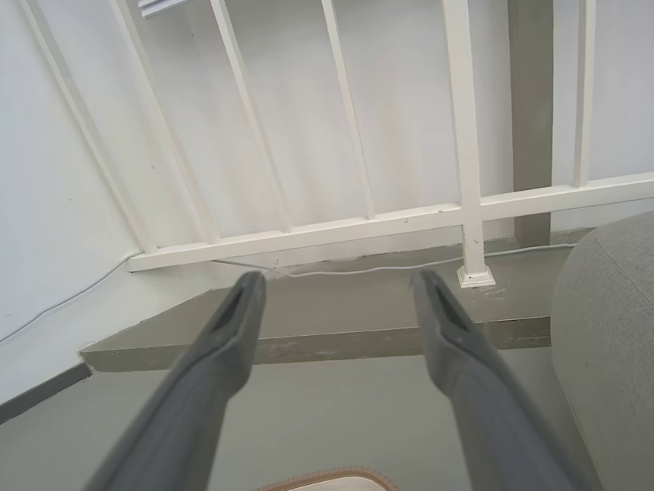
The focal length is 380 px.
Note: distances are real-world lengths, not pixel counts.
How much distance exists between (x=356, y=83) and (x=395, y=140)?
16.6 centimetres

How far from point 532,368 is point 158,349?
806mm

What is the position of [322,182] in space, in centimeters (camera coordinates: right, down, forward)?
(-1.4, -17.0, 103.0)

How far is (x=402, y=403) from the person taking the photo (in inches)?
25.94

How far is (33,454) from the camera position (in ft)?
2.493

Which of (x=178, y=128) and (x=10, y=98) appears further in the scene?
(x=178, y=128)

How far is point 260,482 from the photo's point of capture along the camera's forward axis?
589 millimetres

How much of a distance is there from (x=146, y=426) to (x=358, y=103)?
3.109 ft

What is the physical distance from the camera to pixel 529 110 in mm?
816

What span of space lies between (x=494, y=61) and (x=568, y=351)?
26.64 inches

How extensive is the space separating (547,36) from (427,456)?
32.39 inches

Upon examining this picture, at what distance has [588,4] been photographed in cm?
57.6

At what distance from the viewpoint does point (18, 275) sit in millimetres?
836

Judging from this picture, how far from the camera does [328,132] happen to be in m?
0.967

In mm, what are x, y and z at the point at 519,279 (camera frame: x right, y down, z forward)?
(405, 72, 784)

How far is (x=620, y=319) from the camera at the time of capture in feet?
1.135

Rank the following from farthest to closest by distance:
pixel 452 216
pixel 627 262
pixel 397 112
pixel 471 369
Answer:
pixel 397 112
pixel 452 216
pixel 627 262
pixel 471 369

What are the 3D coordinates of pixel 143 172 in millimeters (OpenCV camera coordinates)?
(-455, -179, 921)

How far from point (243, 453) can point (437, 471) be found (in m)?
0.329

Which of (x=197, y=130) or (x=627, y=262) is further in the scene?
(x=197, y=130)

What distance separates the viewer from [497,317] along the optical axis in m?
0.696

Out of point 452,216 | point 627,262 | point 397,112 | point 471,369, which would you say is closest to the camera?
point 471,369

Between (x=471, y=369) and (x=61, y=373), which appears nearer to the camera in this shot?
(x=471, y=369)
